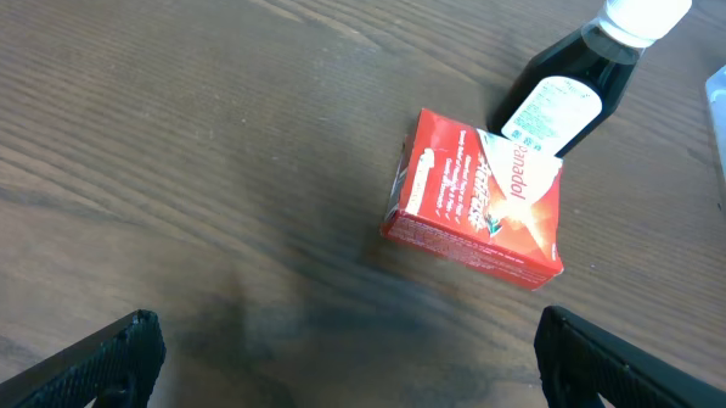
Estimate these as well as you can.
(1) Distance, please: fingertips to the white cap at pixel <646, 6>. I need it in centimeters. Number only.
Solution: 19.5
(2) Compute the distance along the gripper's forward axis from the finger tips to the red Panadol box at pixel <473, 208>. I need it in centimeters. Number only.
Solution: 10.0
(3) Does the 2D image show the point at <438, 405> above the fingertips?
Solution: no
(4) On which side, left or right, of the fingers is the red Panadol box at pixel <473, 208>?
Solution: right
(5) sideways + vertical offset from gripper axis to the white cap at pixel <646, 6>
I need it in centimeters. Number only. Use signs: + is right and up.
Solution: 13.7, 6.9
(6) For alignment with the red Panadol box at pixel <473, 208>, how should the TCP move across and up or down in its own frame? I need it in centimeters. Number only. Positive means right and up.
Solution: 6.7, -2.2
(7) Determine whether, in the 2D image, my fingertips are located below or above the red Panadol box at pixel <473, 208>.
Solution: below
